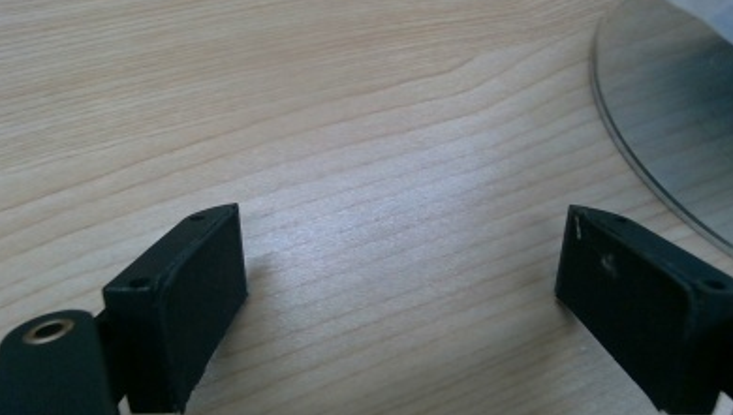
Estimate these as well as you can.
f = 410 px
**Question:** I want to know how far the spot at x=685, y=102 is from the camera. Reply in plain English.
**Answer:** In this image, the depth of the spot at x=685, y=102 is roughly 13.4 cm.

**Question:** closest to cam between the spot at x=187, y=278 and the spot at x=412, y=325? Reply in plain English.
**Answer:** Checking the spot at x=187, y=278 against the spot at x=412, y=325, the one with less depth is the spot at x=187, y=278.

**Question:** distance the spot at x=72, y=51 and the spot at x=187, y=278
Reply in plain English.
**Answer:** The straight-line distance between the spot at x=72, y=51 and the spot at x=187, y=278 is 12.1 cm.

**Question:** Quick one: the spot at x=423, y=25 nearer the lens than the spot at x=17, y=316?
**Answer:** No

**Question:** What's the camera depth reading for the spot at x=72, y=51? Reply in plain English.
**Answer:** Measured from the camera, the spot at x=72, y=51 is 13.9 cm away.

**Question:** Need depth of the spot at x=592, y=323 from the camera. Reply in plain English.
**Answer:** Measured from the camera, the spot at x=592, y=323 is 8.3 cm away.

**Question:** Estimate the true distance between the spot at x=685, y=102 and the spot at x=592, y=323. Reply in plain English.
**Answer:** Straight-line distance, the spot at x=685, y=102 to the spot at x=592, y=323: 9.7 cm.

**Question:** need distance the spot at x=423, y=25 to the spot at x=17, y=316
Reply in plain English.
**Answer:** Measured in 3D, the distance from the spot at x=423, y=25 to the spot at x=17, y=316 is 15.1 cm.

